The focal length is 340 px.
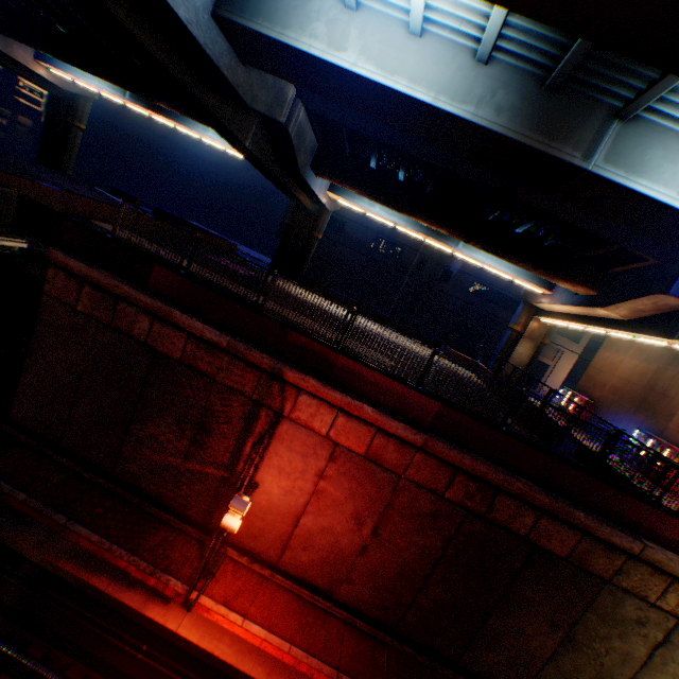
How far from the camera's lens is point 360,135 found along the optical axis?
16969mm

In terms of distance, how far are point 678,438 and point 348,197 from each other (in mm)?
24206

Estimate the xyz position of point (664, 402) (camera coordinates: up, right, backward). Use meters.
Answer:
(-3.59, 18.48, -19.30)

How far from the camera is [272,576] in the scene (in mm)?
10414

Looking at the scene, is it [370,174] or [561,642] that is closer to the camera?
[561,642]

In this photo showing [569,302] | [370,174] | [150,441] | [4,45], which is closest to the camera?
[150,441]

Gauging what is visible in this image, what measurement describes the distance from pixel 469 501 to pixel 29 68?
4238 centimetres

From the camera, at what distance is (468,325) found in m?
40.4

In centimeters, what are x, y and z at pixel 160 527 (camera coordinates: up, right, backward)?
(-574, -545, -1034)

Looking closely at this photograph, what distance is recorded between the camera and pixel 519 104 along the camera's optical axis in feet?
27.1

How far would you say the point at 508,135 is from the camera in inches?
330

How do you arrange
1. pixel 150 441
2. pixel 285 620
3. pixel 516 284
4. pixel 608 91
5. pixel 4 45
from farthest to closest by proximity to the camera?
pixel 516 284
pixel 4 45
pixel 150 441
pixel 285 620
pixel 608 91

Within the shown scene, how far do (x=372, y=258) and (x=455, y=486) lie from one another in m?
34.3

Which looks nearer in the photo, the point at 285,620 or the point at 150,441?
the point at 285,620

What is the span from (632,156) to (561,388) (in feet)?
79.0

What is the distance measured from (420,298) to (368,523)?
35913mm

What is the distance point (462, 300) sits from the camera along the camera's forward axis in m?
39.9

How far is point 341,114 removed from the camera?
16.1 meters

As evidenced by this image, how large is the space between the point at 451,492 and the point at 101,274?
460 inches

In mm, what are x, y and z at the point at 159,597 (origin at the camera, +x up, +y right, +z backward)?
(-6521, -4540, -8570)

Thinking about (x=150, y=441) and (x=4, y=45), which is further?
(x=4, y=45)

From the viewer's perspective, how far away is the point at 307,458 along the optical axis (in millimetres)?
9891

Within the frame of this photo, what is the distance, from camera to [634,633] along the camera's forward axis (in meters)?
9.19
